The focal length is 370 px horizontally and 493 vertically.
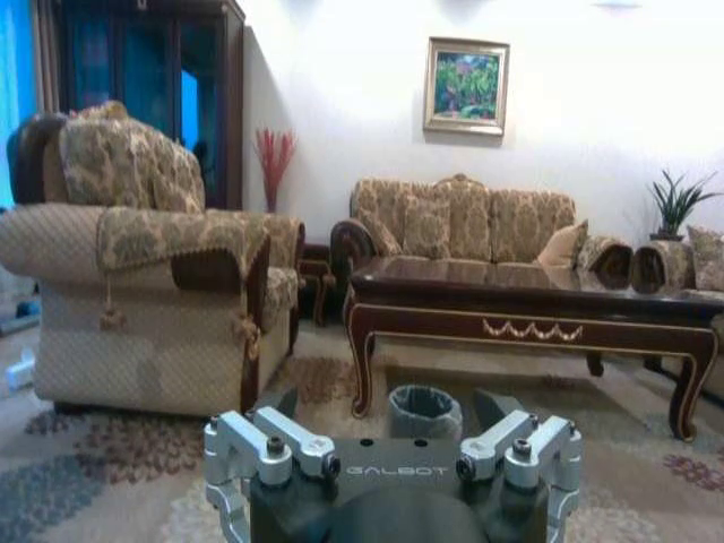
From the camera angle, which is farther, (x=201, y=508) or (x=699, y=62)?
(x=699, y=62)

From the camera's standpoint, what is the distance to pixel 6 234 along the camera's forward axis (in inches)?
53.69

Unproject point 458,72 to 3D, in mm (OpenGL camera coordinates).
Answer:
(890, 1459, -3581)

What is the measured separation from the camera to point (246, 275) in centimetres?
138.2

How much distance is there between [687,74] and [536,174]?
1571 mm

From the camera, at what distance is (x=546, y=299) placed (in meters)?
1.65

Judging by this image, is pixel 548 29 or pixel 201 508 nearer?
pixel 201 508

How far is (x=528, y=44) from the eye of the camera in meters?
3.55

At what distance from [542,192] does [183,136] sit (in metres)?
3.34

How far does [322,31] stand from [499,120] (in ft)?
6.08

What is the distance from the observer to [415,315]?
1683 mm

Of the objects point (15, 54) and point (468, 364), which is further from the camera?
point (15, 54)

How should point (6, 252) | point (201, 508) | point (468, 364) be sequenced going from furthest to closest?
point (468, 364) → point (6, 252) → point (201, 508)

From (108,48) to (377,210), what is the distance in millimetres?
2646

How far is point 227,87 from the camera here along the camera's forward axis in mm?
3319

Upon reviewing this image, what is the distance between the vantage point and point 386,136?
3651 millimetres

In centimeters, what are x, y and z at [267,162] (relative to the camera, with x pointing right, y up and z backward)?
(-95.8, 79.0, -351.7)

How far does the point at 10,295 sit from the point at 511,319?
3.66 metres

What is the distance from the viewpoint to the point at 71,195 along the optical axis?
1466mm

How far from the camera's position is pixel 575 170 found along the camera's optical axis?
362.9cm

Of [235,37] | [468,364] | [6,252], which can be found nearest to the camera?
[6,252]

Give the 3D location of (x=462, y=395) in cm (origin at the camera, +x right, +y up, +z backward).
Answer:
(51.7, -50.5, -200.2)

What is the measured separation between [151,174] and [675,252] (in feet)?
10.50
